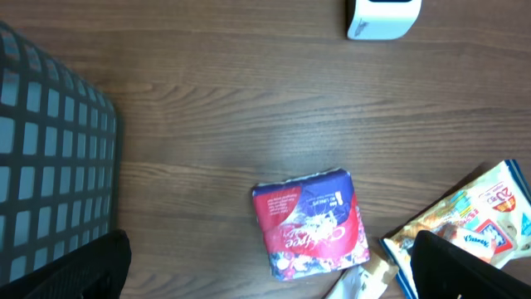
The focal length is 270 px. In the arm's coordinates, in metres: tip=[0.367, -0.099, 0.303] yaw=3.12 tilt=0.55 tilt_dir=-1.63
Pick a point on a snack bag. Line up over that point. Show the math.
Snack bag: at (307, 208)
Spot straight below the gripper: (260, 194)
Error right in the picture ≈ 0.061 m
Error up in the picture ≈ -0.018 m
Picture right, in the arm's axes = (cos(yaw), sin(yaw)) = (cos(3.12), sin(3.12)) = (-1.000, 0.022)
Picture up, in the arm's axes = (-sin(yaw), cos(yaw)) = (-0.022, -1.000)
Move = error right × picture right + error up × picture up = 0.061 × (-1.000, 0.022) + (-0.018) × (-0.022, -1.000) = (-0.061, 0.019) m
Goal = tip + move = (0.367, -0.099) + (-0.061, 0.019) = (0.306, -0.080) m
Distance to move = √((-0.061)² + 0.019²) = 0.064 m
Lined up before moving (within 0.02 m)? 0.064 ≥ 0.02, so no
